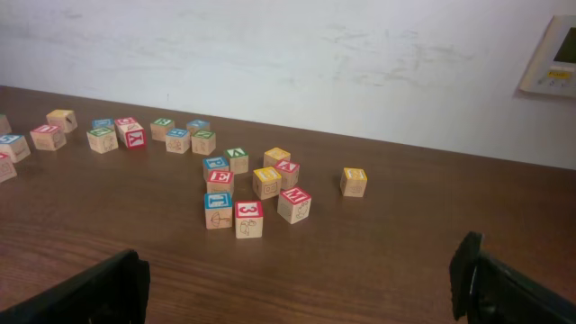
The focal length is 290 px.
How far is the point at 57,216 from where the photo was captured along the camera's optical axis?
1.110 feet

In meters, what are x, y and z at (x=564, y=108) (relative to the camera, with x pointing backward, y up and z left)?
(-0.531, 0.096, -0.512)

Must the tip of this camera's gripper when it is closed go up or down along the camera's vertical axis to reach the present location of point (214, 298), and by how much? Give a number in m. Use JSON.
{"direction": "down", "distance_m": 0.092}

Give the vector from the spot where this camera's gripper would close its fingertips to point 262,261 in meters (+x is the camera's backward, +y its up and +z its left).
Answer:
(-0.216, -0.072, 0.024)

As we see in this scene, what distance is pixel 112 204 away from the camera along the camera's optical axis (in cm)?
36.4

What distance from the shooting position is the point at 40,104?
0.610 metres

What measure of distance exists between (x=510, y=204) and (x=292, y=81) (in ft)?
1.398

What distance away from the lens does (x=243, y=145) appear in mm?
537

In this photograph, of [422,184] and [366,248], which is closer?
[366,248]

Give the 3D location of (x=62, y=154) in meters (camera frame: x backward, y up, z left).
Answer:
(-0.452, 0.010, 0.349)

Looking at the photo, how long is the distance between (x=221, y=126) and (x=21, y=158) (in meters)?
0.318

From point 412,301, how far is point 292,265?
4.85 inches

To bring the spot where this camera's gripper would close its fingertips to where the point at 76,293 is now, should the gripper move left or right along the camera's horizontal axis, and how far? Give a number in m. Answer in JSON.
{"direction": "left", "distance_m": 0.045}

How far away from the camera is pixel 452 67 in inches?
20.65

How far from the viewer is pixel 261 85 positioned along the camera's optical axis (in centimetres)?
59.2

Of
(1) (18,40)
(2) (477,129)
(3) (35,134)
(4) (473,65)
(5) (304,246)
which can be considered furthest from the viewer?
(1) (18,40)

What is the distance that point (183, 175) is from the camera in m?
0.433

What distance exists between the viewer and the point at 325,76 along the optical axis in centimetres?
56.4

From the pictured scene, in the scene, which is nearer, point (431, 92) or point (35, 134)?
point (35, 134)

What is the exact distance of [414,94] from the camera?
556mm

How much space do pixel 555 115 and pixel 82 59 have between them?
0.954 meters

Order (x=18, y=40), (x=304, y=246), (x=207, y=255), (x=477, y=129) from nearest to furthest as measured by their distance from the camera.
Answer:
(x=207, y=255)
(x=304, y=246)
(x=477, y=129)
(x=18, y=40)

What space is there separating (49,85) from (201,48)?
0.391m

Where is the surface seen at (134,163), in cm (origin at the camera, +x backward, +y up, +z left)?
(-44.9, -0.4, 23.3)

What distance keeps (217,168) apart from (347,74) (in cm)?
31.7

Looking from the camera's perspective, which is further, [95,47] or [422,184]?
[95,47]

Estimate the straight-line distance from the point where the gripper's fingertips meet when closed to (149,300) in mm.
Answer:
225
